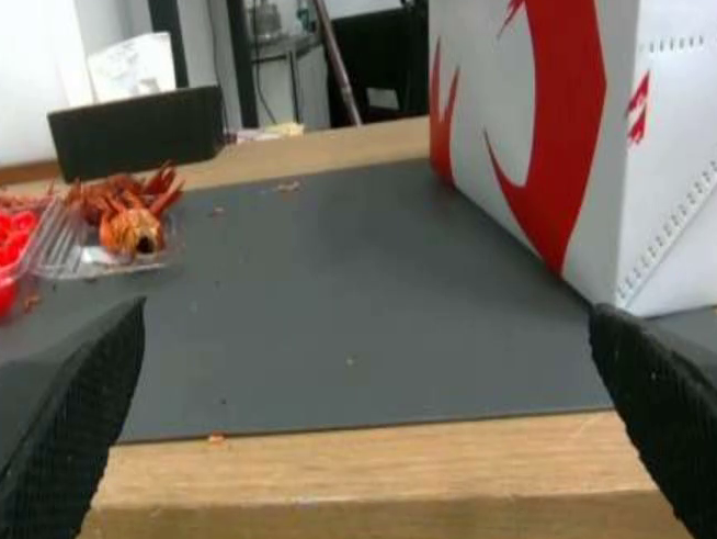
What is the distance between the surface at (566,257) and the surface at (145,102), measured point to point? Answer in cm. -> 60.7 centimetres
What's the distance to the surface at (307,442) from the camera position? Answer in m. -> 0.209 metres
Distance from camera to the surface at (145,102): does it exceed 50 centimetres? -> yep
